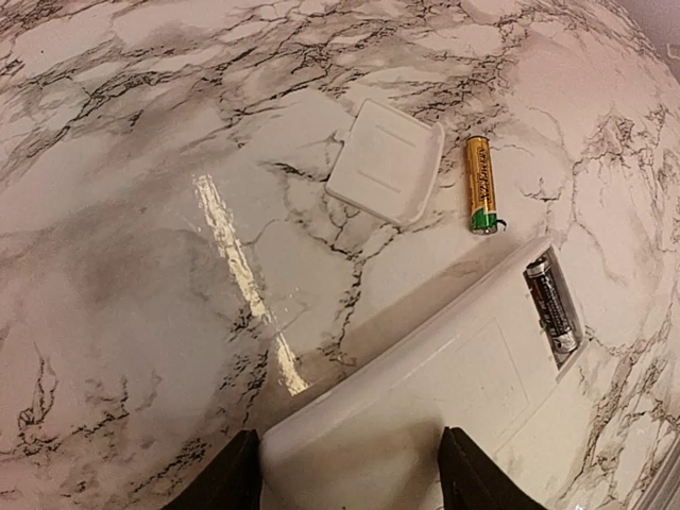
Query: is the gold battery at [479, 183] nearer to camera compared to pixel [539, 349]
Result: No.
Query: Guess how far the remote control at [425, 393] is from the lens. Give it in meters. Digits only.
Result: 0.098
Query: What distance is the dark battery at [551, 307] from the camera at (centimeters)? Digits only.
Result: 12.5
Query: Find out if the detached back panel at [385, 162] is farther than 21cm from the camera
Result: No.
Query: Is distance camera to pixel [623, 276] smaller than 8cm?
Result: No.
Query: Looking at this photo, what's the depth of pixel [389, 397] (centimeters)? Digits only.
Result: 9.5
